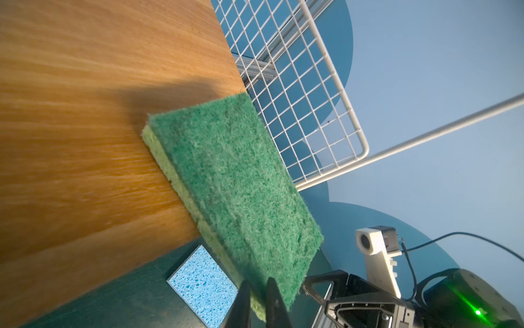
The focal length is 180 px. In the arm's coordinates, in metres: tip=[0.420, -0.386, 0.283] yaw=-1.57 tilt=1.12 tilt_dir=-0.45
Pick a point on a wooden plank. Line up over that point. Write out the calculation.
Wooden plank: at (85, 141)
Where the gripper would land: (259, 279)
Gap right in the image: about -0.085 m
Gap up in the image: about 0.051 m
Image right, in the arm's axes = (cos(yaw), sin(yaw)) = (cos(-1.57), sin(-1.57)) = (0.001, -1.000)
Image up, in the arm's axes = (-sin(yaw), cos(yaw)) = (1.000, 0.001)
Move = gap right * image right + gap up * image up = -0.085 * (0.001, -1.000) + 0.051 * (1.000, 0.001) = (0.051, 0.085) m
Target = tip + move = (0.420, -0.386) + (0.051, 0.085) = (0.471, -0.301) m
Distance to move = sqrt(0.051^2 + 0.085^2) = 0.099 m
Lined up to begin with (within 0.02 m)? 0.099 >= 0.02, so no
